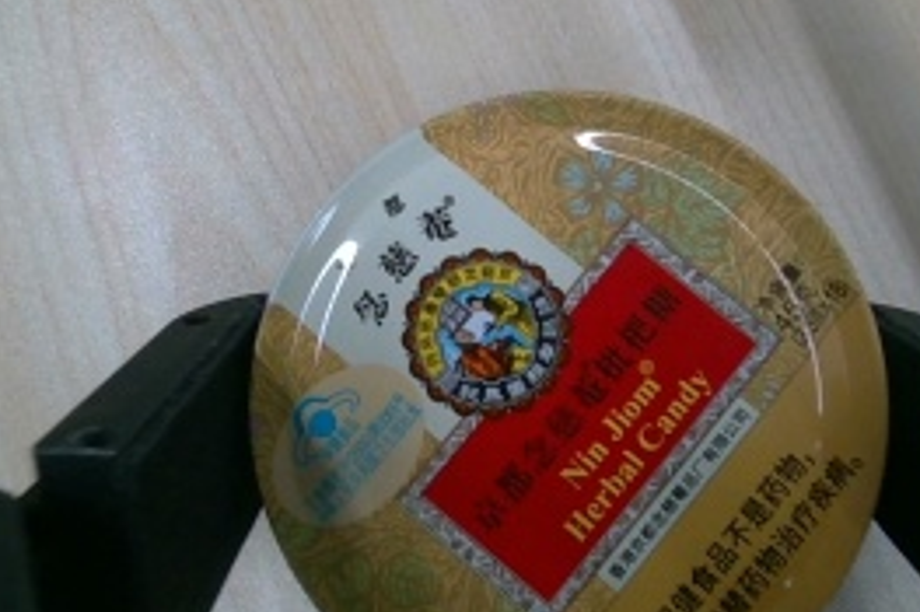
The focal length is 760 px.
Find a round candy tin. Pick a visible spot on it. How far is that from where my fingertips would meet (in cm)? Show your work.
Where the fingertips would meet: at (541, 327), depth ≈ 11.2 cm
Round candy tin: at (568, 400), depth ≈ 7.2 cm
Ahead = object depth - fingertip depth = 7.2 - 11.2 = -4.0 cm
Right of the fingertips ≈ -0.1 cm
Down from the fingertips ≈ 0.5 cm
Straight-line distance = √(ahead² + right² + down²) = √((-4.0)² + (-0.1)² + 0.5²) = 4.0 cm
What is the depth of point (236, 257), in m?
0.110
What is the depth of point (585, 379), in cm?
7.2
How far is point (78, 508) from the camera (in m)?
0.060
